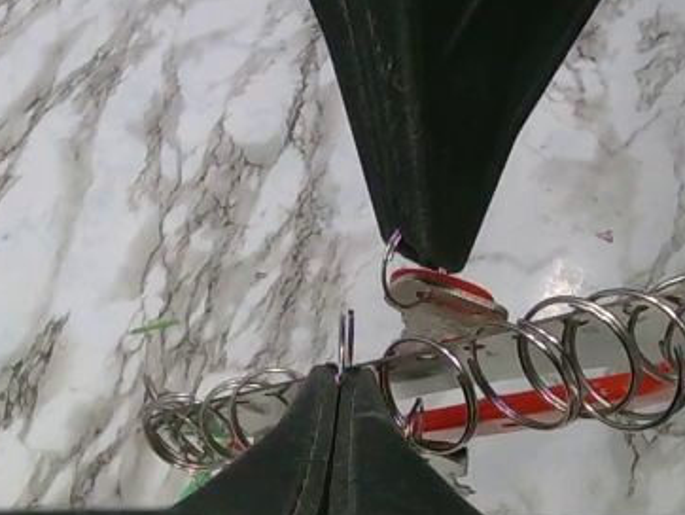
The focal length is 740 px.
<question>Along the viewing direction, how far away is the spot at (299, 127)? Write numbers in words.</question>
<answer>Forty-five centimetres</answer>
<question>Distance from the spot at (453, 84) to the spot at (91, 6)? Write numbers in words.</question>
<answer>Fifty-one centimetres</answer>
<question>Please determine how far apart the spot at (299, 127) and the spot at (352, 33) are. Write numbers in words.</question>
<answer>Thirty-three centimetres</answer>
